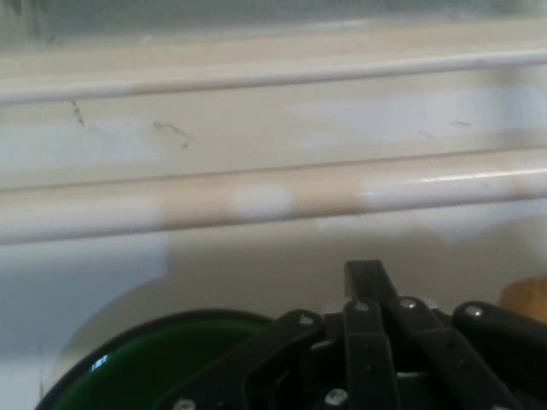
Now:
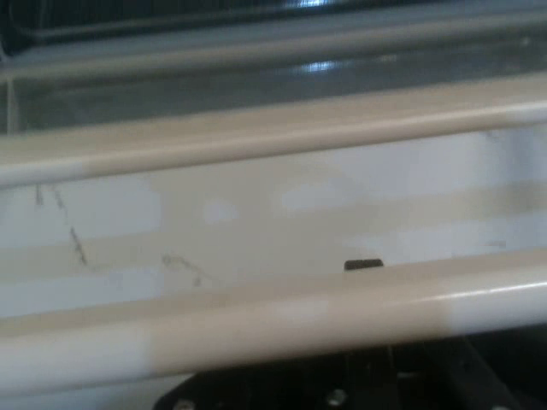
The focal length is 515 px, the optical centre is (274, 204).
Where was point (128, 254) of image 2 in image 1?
[122, 120]
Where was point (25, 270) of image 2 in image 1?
[27, 129]
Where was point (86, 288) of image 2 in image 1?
[83, 147]
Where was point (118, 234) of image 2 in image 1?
[113, 102]
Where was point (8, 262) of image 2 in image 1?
[12, 122]
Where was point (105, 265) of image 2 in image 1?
[101, 128]
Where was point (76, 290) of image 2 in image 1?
[74, 149]
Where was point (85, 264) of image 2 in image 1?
[82, 127]
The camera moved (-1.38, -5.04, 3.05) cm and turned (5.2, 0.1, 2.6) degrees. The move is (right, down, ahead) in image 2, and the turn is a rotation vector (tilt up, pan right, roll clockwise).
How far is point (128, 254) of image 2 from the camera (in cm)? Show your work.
Match in image 1: (122, 120)
Lens distortion: small
Corrected for the turn = (122, 120) rotated by (-5.2, -0.1, -2.6) degrees = (120, 174)
Disparity in y = 174 - 254 = -80 px
Pixels from centre = 174 - 204 = -30 px
Depth = (focal length * move down - pixels from centre * move ahead) / disparity = (515 * (-5.04) - (-30) * 3.05) / (-80) = (-2595.6 - (-91.5)) / (-80) = -2504.1 / (-80) = 31.3 cm
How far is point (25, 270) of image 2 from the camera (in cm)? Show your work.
Match in image 1: (27, 129)
Lens distortion: small
Corrected for the turn = (27, 129) rotated by (-5.2, -0.1, -2.6) degrees = (26, 187)
Disparity in y = 187 - 270 = -83 px
Pixels from centre = 187 - 204 = -17 px
Depth = (focal length * move down - pixels from centre * move ahead) / disparity = (515 * (-5.04) - (-17) * 3.05) / (-83) = (-2595.6 - (-51.85)) / (-83) = -2543.75 / (-83) = 30.6 cm
